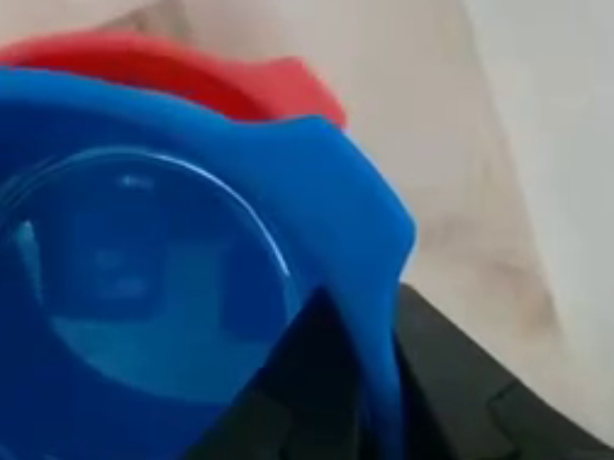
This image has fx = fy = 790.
Query: The spot at (286, 20) to the spot at (191, 40), how far? (in cm)
Result: 2.2
Query: How much farther away does the spot at (286, 20) sit than the spot at (137, 244)? (in cm)
Result: 3.9
Query: For the log: distance between the spot at (137, 244) and the spot at (198, 378)? (in cm)
Result: 2.6
Query: The spot at (276, 451) is how far from the spot at (466, 268)? (in cm)
Result: 14.8
Query: Give me the depth of the spot at (191, 40). (in cm)
Result: 16.9
Query: Seen from the camera, which is farther off, the spot at (198, 378) or the spot at (576, 103)?
Result: spot at (576, 103)
